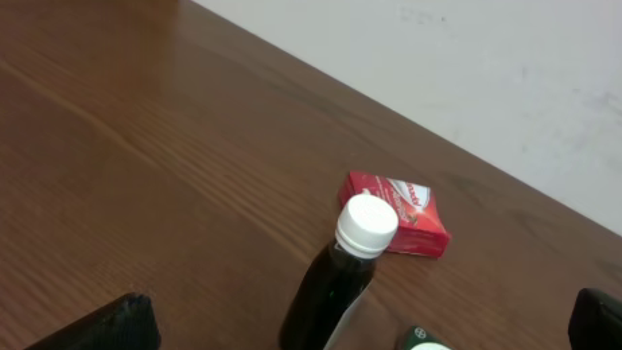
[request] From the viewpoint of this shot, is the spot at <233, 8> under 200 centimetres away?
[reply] yes
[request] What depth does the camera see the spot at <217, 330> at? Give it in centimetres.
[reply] approximately 27.5 centimetres
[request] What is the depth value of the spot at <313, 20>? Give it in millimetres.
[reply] approximately 647 millimetres
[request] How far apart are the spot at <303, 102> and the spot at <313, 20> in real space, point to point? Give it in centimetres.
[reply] approximately 16.0 centimetres
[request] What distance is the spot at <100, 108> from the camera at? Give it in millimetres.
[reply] approximately 418 millimetres
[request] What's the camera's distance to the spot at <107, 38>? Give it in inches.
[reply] approximately 20.9 inches
